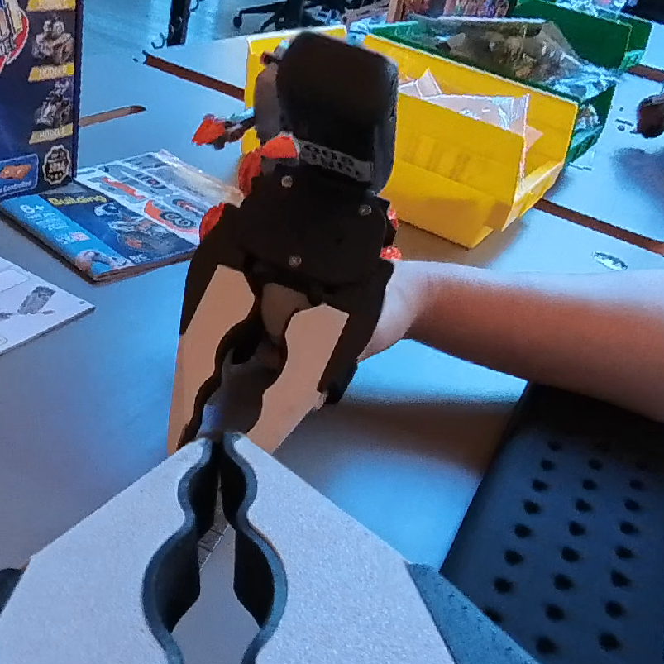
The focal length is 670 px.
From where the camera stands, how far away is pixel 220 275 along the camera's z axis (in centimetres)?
33.7

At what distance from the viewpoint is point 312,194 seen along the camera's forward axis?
1.160ft

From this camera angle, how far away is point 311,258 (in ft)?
1.112

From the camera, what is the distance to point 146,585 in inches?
3.29

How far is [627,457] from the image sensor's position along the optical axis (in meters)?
0.412

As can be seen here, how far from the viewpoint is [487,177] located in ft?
2.162

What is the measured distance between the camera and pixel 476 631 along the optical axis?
8.2 cm

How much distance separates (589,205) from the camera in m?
0.929
